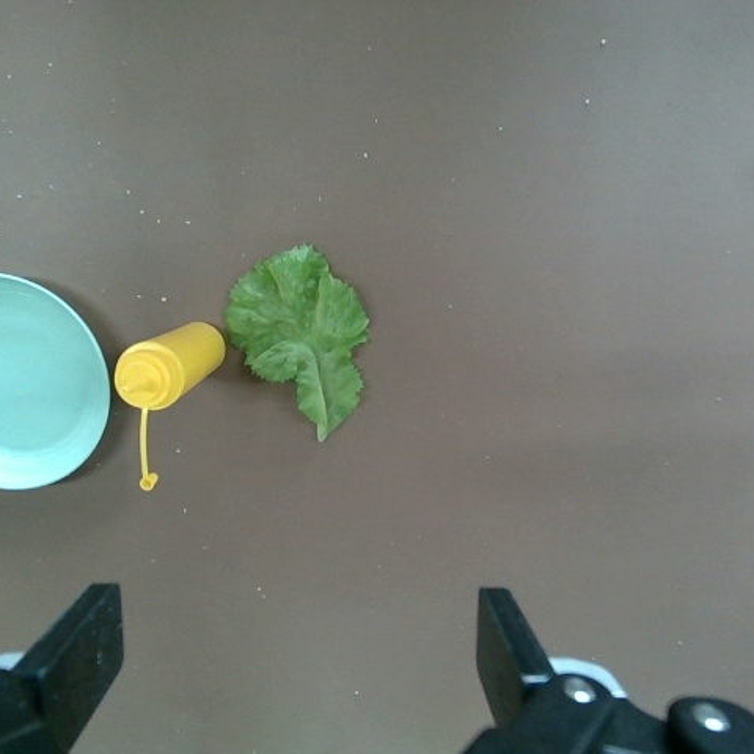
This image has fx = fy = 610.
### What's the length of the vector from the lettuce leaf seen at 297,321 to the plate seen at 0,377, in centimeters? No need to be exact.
roughly 28 centimeters

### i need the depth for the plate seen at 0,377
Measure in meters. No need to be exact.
0.56 meters.

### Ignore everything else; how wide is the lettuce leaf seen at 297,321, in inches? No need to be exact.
Close to 6 inches.

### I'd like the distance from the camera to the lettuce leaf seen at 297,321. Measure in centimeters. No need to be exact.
Depth: 54 centimeters.

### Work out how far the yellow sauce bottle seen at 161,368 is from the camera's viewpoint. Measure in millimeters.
The yellow sauce bottle seen at 161,368 sits about 402 millimeters away.

